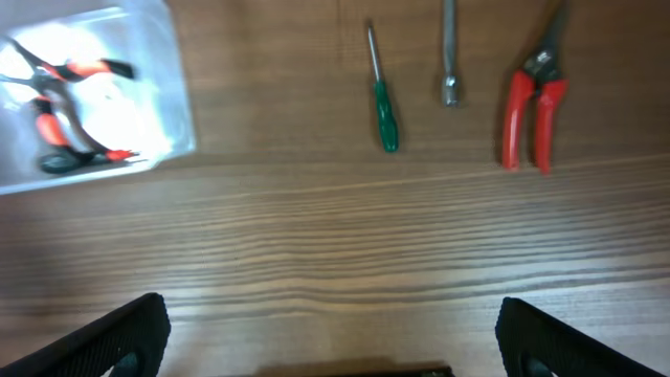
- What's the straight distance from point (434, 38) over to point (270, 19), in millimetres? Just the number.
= 172
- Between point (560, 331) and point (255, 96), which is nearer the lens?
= point (560, 331)
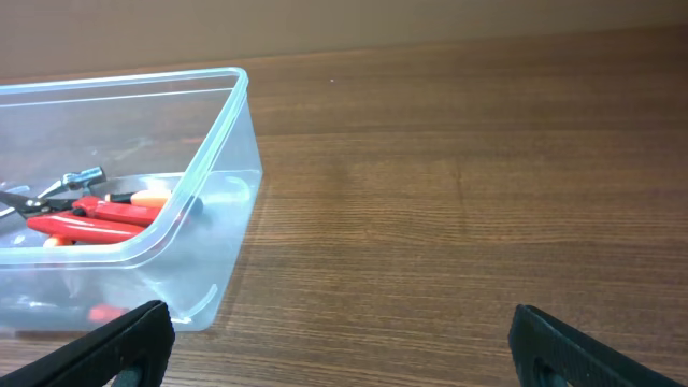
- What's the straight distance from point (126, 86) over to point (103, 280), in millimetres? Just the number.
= 191
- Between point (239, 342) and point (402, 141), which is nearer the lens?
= point (239, 342)
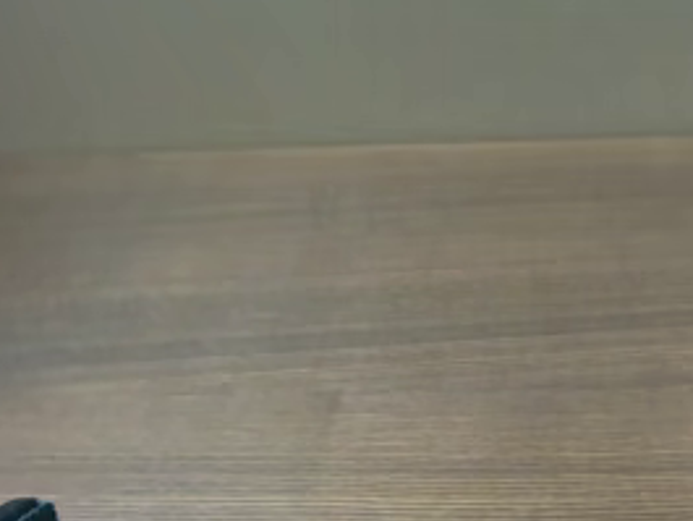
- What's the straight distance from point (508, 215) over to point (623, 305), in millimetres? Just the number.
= 116
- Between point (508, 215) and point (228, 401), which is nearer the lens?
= point (228, 401)
